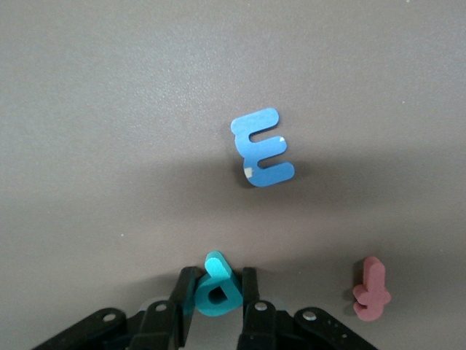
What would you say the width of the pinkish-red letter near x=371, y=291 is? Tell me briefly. Somewhere near 1.7cm.
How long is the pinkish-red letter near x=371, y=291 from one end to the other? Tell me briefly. About 3.5cm, I think.
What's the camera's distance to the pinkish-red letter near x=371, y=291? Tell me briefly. Somewhere near 15.0cm.
